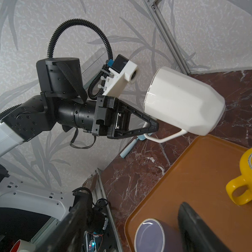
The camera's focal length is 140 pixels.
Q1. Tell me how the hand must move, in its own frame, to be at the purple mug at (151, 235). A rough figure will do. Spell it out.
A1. right two inches, down nine inches, forward four inches

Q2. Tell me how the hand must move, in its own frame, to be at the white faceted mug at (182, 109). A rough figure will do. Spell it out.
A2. right three inches, up one inch, forward five inches

